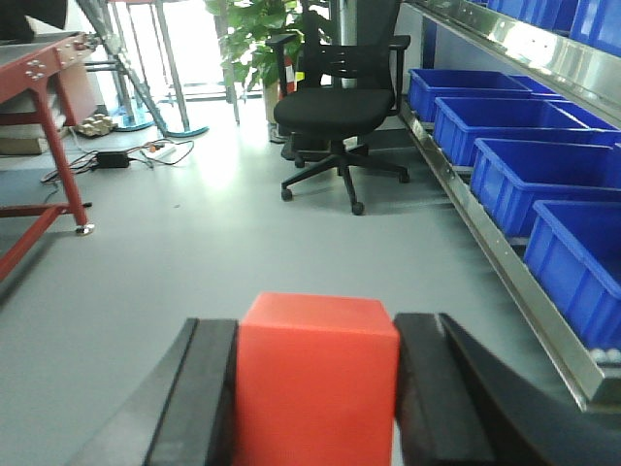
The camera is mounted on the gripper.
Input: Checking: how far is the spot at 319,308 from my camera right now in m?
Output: around 0.10 m
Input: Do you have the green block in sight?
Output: no
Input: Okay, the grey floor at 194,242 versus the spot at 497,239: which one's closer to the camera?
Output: the spot at 497,239
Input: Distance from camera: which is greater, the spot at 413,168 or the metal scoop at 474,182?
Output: This image doesn't seem to have a metal scoop in it.
